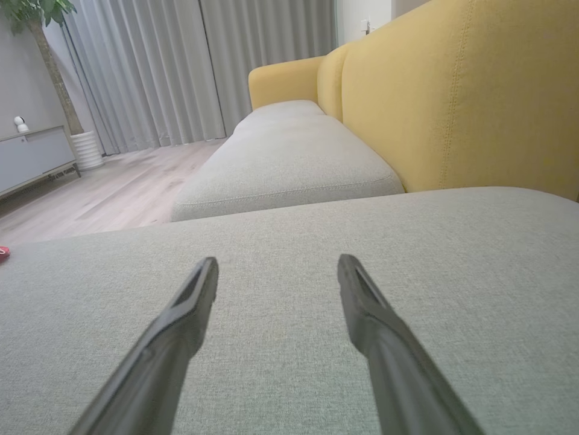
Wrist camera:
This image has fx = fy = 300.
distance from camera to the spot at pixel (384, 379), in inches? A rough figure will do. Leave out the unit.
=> 3
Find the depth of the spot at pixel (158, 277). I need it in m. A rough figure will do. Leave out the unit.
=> 0.31
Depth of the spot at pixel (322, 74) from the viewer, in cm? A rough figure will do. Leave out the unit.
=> 228
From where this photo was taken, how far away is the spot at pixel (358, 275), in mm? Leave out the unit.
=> 96
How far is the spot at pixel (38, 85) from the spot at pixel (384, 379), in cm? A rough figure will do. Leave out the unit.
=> 402
